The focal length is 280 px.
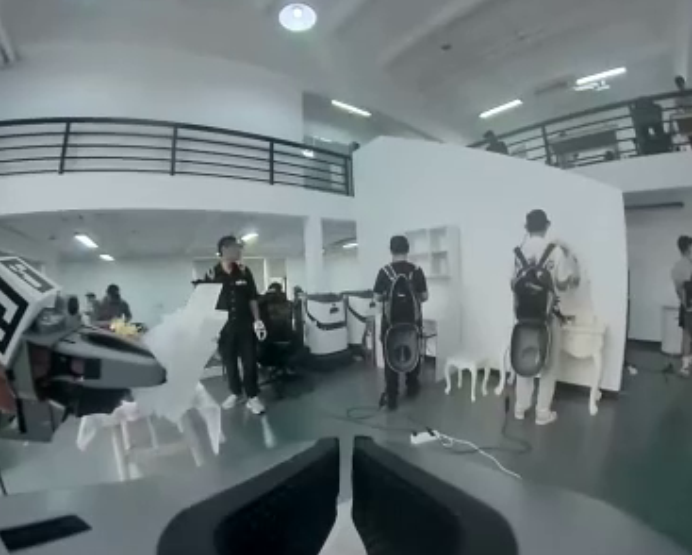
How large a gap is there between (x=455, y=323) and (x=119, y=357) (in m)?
3.601

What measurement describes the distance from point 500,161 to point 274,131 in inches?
135.63

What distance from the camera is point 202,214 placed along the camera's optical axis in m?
3.732

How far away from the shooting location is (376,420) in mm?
2391

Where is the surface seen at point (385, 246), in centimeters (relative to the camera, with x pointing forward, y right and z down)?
(434.7, 61.0, -48.3)

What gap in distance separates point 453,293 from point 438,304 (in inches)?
9.82

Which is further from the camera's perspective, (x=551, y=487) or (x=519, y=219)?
(x=519, y=219)

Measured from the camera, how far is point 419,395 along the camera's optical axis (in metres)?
2.808

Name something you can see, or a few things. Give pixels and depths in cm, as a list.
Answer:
- tissue (189,342): 29.5 cm

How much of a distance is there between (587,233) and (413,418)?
2520 millimetres

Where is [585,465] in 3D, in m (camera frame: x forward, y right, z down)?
(1.353, 1.648, 1.264)

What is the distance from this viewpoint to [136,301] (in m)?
6.051

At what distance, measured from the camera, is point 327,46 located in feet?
15.747

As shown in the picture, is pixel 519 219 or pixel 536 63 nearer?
pixel 519 219

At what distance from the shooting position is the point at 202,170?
3.717 metres

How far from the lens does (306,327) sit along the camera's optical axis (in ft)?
12.558

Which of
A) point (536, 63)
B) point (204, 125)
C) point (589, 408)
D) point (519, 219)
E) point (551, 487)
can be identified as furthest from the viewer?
point (536, 63)

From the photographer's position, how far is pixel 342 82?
512.0 centimetres
